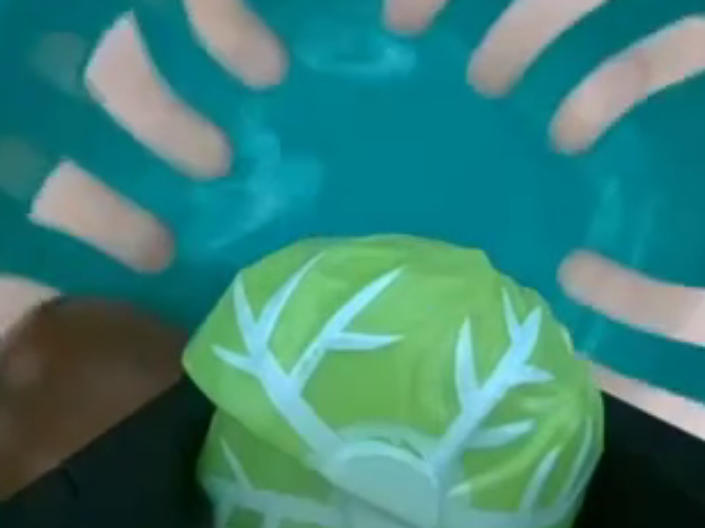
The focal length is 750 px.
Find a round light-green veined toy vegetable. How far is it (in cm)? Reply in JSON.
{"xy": [386, 368], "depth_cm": 7.6}
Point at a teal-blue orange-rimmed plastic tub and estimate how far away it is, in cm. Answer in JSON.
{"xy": [671, 81], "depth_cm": 16.6}
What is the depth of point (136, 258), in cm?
17.2
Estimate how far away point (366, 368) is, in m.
0.076
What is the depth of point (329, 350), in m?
0.078
